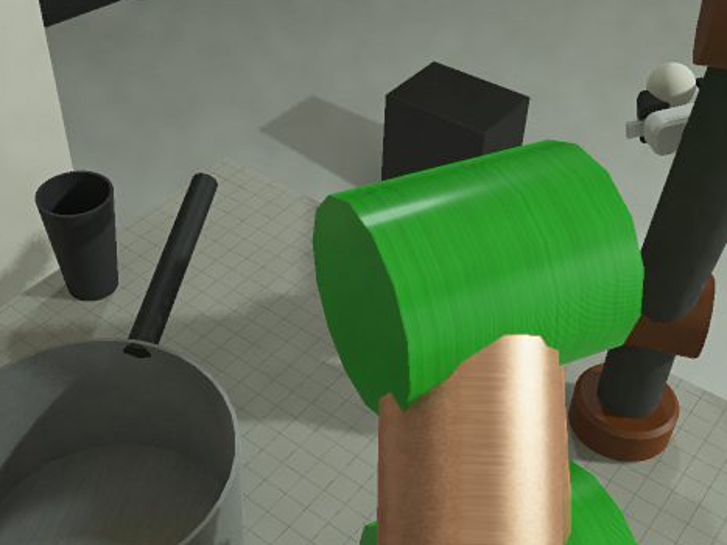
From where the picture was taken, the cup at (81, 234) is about 816 mm away.
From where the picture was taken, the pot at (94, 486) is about 720 mm away.
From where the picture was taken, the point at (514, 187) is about 424 mm away.
